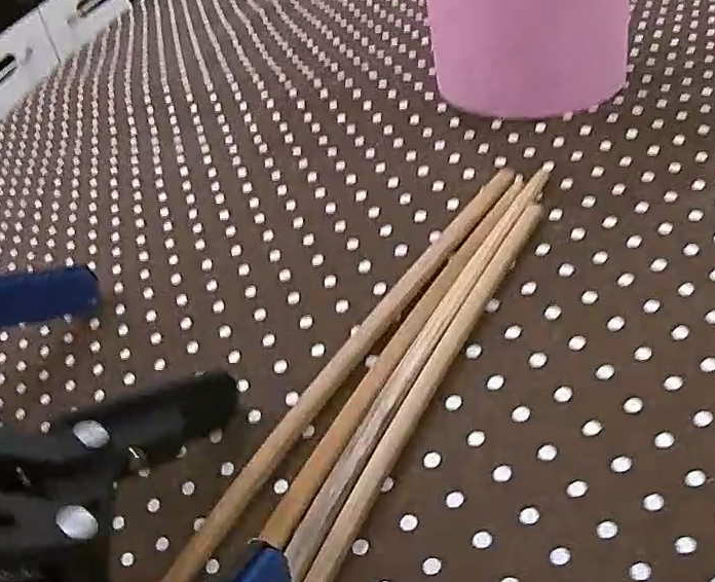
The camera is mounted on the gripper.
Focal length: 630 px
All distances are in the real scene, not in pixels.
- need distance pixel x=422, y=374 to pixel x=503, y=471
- Around 3.2 cm, point to point.
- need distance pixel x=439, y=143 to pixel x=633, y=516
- Around 15.8 cm, point to point.
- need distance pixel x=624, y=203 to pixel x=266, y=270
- Around 11.7 cm, point to point.
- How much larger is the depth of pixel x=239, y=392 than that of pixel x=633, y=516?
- Looks like 5.6 cm.
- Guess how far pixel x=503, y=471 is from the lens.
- The depth is 13.7 cm.
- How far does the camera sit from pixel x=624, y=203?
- I'd estimate 18.6 cm.
